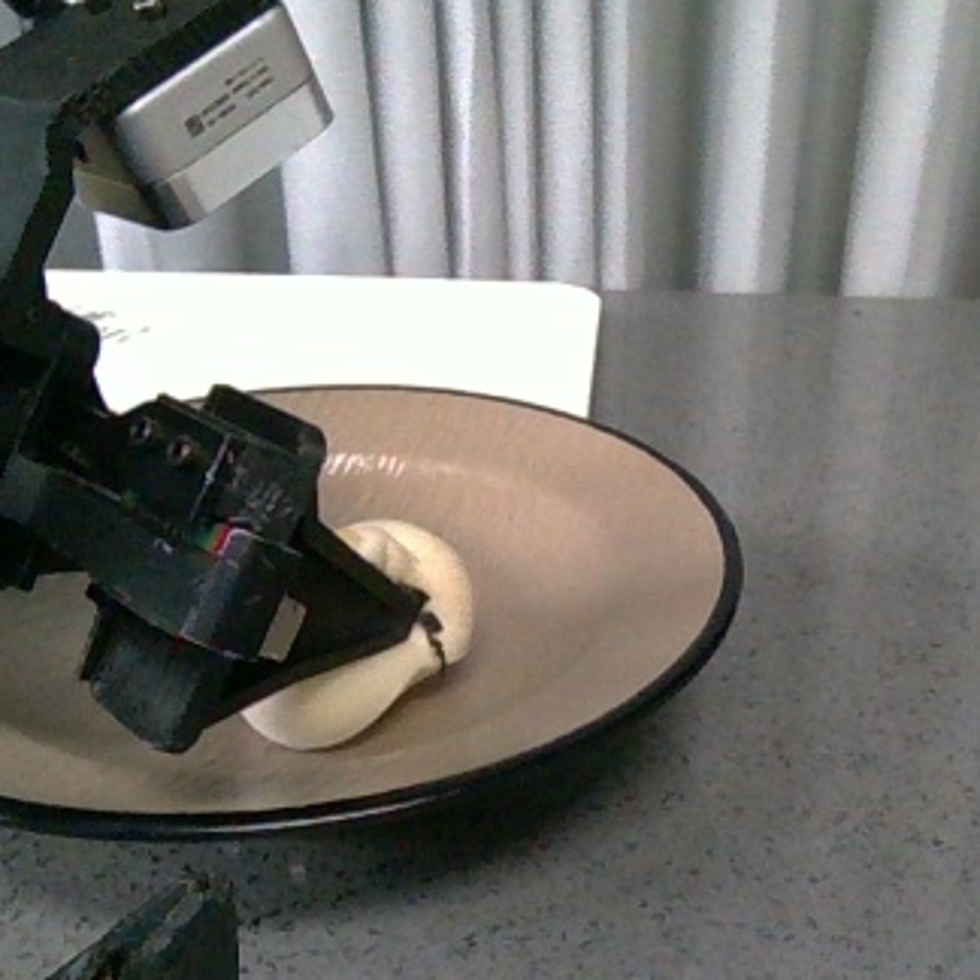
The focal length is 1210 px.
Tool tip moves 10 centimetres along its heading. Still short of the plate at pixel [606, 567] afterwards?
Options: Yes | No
Yes
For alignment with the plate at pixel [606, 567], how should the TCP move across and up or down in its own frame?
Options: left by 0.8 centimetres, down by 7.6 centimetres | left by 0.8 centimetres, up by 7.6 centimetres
left by 0.8 centimetres, down by 7.6 centimetres
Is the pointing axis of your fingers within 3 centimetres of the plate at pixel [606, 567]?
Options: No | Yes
No
